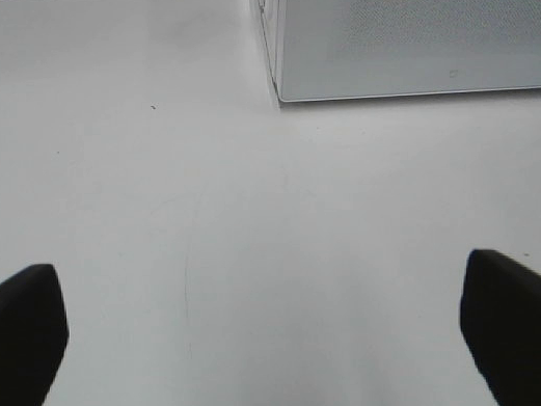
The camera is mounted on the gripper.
To grab the white microwave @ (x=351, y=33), do I steer left or right? Answer: right
Tell me how much farther the gripper must advance to line up with the white microwave. Measure in inches. Answer: 15.1in
